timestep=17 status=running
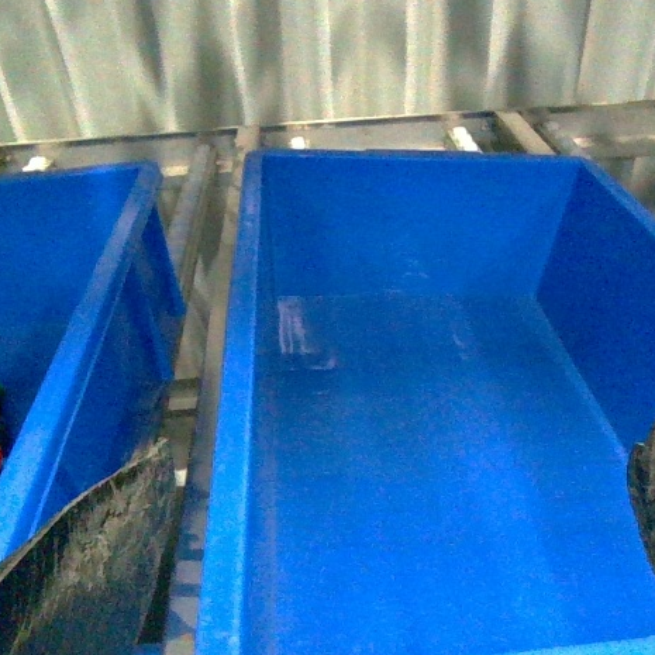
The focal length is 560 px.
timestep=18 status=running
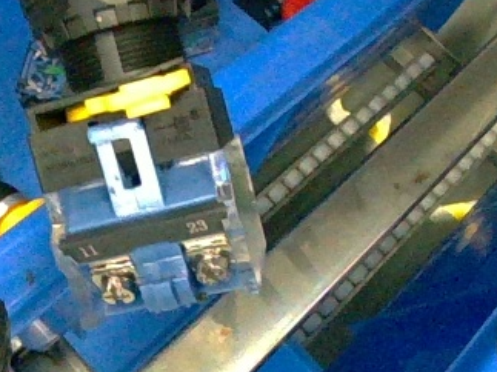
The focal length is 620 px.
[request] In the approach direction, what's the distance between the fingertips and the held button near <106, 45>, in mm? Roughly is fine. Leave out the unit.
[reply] 28
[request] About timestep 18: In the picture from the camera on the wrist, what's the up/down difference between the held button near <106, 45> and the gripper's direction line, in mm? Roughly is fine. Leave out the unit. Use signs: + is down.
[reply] -39
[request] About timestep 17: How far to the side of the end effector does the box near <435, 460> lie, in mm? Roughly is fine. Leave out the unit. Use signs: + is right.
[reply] 65
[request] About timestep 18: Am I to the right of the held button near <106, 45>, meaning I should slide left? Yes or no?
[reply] Yes
